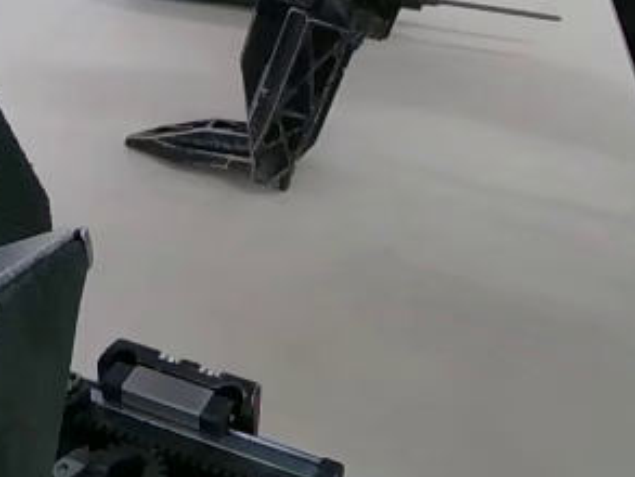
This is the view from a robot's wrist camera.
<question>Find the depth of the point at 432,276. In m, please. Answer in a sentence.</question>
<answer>From the viewpoint of this photo, the point at 432,276 is 0.323 m away.</answer>
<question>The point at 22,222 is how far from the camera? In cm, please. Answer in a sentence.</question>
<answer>The z-distance from the camera to the point at 22,222 is 14.9 cm.</answer>
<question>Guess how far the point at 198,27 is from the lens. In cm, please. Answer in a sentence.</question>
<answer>The point at 198,27 sits 49.0 cm from the camera.</answer>
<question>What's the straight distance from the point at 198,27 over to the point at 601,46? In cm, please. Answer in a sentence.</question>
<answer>The actual distance between the point at 198,27 and the point at 601,46 is close to 23.8 cm.</answer>
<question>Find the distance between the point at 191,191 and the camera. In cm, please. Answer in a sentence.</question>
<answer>The point at 191,191 sits 35.6 cm from the camera.</answer>
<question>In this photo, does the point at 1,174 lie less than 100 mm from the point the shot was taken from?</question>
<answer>No</answer>
